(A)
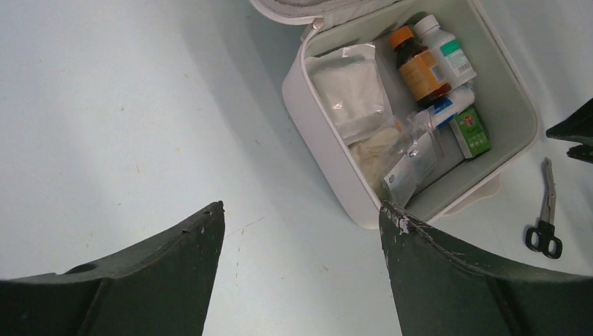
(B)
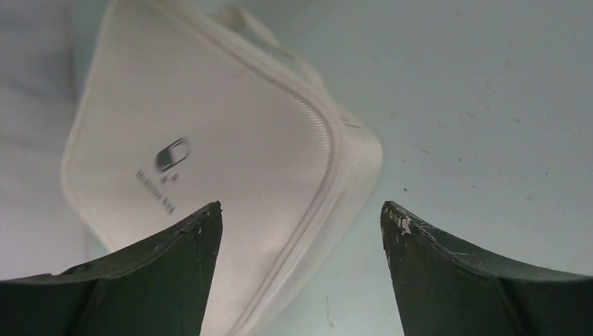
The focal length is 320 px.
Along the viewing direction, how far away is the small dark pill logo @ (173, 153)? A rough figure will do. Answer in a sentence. The depth of the small dark pill logo @ (173, 153) is 0.24 m.
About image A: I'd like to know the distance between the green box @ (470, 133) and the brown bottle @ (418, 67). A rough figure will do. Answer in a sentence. Going straight from the green box @ (470, 133) to the brown bottle @ (418, 67) covers 0.12 m.
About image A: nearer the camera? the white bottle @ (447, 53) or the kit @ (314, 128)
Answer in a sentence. Between the white bottle @ (447, 53) and the kit @ (314, 128), the lens is nearest to the kit.
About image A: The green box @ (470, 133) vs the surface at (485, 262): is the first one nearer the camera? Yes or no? no
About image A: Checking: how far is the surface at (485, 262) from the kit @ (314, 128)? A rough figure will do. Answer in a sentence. The kit @ (314, 128) lies at a distance from the surface at (485, 262) of about 0.27 m.
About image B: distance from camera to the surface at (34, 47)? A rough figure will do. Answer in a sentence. Seen from the camera, the surface at (34, 47) lies at a depth of 0.43 m.
